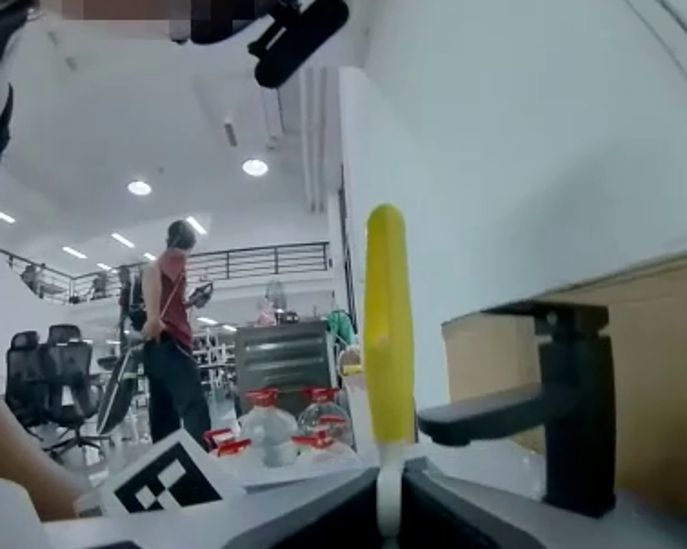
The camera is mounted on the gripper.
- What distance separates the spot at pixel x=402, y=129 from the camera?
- 0.90 m
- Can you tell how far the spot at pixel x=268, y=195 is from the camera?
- 5.89 m
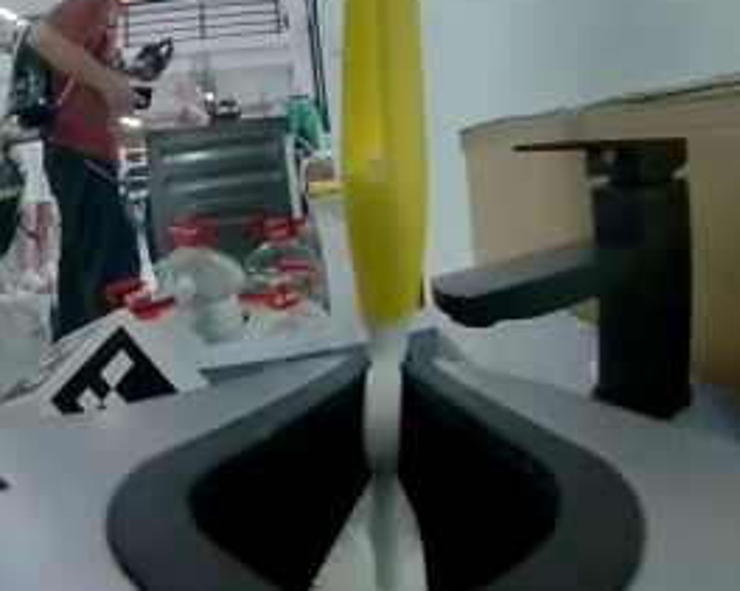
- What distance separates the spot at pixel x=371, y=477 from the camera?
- 0.12 m
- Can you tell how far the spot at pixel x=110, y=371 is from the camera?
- 0.19 m
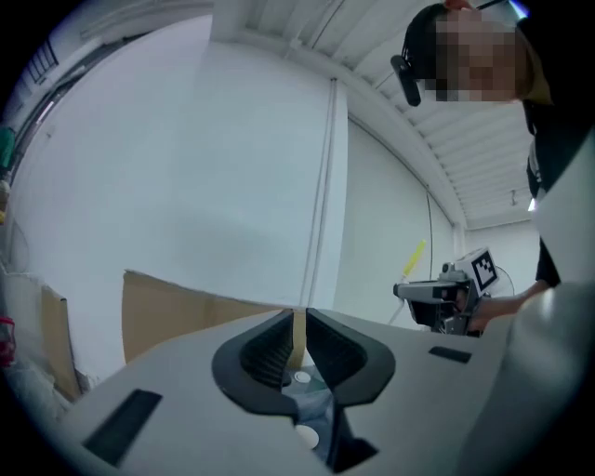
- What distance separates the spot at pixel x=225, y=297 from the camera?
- 0.37 m
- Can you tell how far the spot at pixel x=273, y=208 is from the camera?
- 0.47 m
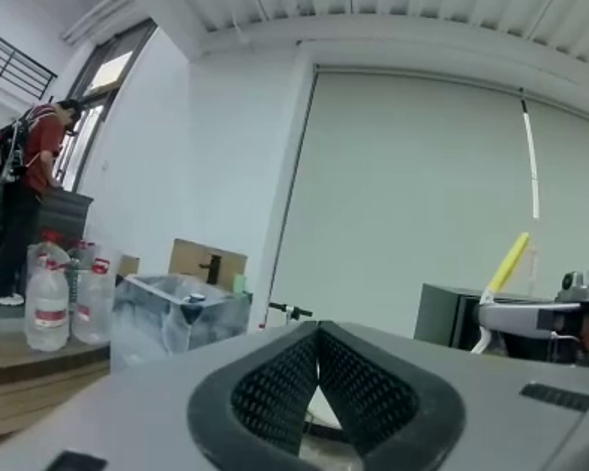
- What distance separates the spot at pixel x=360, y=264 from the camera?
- 1.37 m
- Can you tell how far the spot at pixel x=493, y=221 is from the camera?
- 1.15 m
